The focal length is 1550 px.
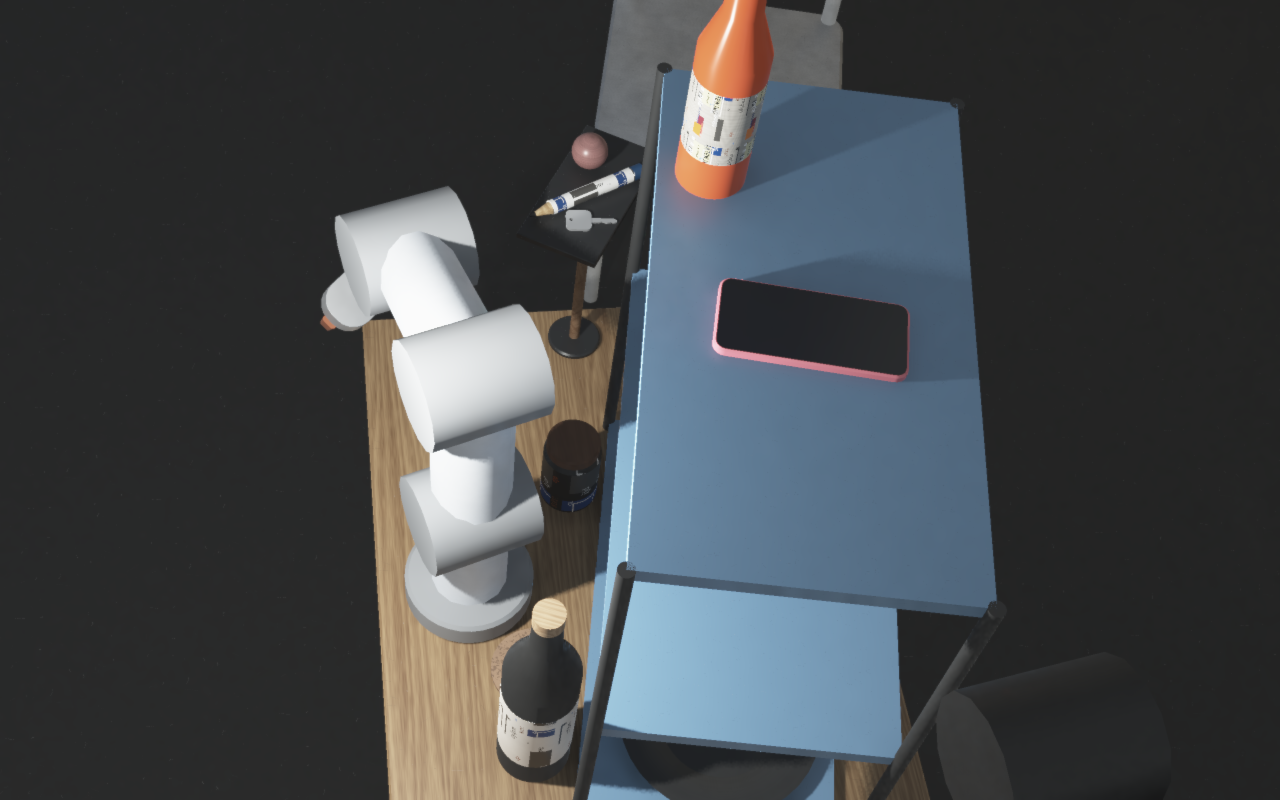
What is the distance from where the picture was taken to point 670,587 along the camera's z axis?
4.570ft

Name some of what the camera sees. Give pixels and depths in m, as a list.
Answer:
- marker (590, 191): 1.671 m
- phone (812, 330): 1.211 m

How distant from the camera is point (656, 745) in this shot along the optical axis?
1.592 metres

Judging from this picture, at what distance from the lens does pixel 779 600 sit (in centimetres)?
139.7

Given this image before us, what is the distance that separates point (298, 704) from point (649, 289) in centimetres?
156.1

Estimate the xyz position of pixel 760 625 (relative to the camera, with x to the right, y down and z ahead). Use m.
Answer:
(0.107, 0.200, 1.381)

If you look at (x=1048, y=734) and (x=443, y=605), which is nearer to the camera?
(x=1048, y=734)

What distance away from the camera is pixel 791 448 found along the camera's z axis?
3.791 feet

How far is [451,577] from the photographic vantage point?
1604 mm

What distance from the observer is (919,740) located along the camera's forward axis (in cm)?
127.2

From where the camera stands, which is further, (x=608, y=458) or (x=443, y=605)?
(x=608, y=458)

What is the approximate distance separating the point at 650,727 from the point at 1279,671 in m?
1.871

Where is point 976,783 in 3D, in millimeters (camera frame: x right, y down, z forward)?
(200, 227, 922)

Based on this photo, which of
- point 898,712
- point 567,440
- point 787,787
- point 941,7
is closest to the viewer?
point 898,712

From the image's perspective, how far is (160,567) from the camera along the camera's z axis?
8.767ft

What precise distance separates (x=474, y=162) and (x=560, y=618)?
6.786ft

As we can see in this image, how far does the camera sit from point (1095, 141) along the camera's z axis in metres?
3.518

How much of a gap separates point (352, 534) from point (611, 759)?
126.2 cm
